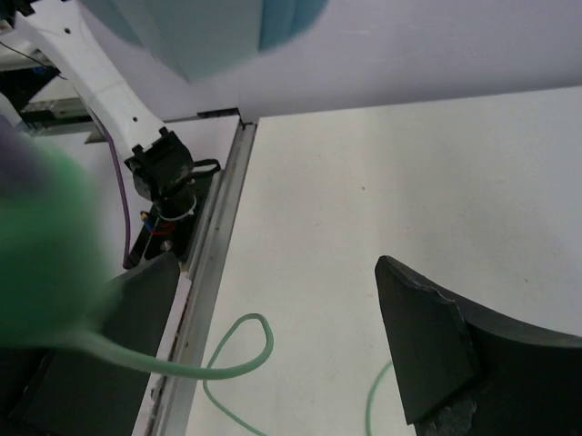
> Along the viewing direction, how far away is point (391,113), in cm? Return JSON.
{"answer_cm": 72.5}
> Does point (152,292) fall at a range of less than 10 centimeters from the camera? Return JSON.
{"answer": false}
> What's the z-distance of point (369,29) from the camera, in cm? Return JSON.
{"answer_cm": 66.2}
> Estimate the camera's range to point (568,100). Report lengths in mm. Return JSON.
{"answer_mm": 663}
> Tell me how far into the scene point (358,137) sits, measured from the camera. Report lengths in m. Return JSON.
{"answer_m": 0.682}
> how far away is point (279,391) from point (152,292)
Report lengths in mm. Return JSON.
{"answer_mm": 309}
